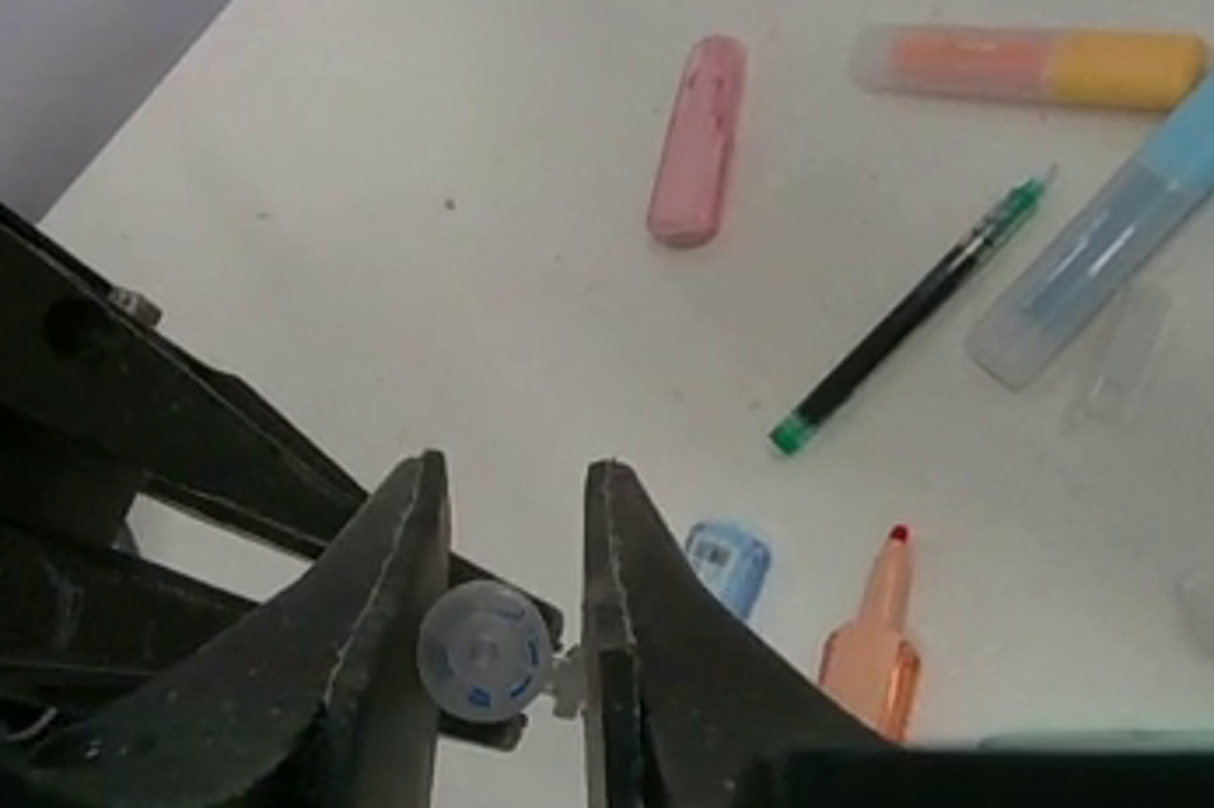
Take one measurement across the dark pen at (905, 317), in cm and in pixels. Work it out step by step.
True size ≈ 11.8 cm
Endpoints: (777, 448), (1042, 179)
Size in the image = √((1042 - 777)² + (448 - 179)²) = 378 px
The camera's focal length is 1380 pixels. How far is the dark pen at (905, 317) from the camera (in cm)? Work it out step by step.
Depth = focal length × true size / size in the image = 1380 × 11.8 / 378 = 43.1 cm
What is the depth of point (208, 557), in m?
0.58
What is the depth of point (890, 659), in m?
0.38
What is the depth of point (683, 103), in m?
0.51
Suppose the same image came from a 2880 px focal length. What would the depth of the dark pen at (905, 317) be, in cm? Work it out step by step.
Depth = focal length × true size / size in the image = 2880 × 11.8 / 378 = 89.9 cm
